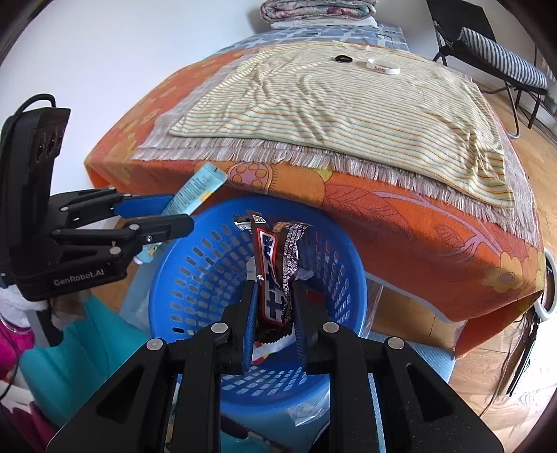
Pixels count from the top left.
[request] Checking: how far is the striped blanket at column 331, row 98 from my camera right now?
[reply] 0.246 meters
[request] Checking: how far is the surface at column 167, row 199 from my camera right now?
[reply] 0.172 meters
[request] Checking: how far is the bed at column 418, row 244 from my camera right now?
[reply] 0.157 meters
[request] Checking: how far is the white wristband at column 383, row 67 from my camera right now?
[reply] 0.261 meters
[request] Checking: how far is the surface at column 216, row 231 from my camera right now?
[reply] 0.297 meters
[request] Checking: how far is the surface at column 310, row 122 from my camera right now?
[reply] 0.226 meters
